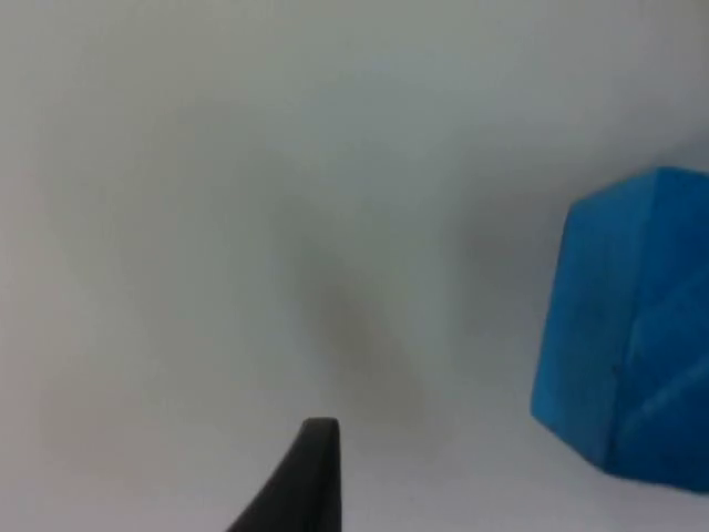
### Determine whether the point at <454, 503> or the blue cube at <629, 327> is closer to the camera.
The blue cube at <629, 327>.

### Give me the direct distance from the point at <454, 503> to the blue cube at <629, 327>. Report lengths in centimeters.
6.8 cm.

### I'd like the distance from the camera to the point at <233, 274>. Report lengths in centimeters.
15.9 cm.

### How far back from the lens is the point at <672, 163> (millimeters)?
157 mm.

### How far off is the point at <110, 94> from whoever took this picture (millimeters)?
162 mm.

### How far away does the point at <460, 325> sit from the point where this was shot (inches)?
6.2 in.

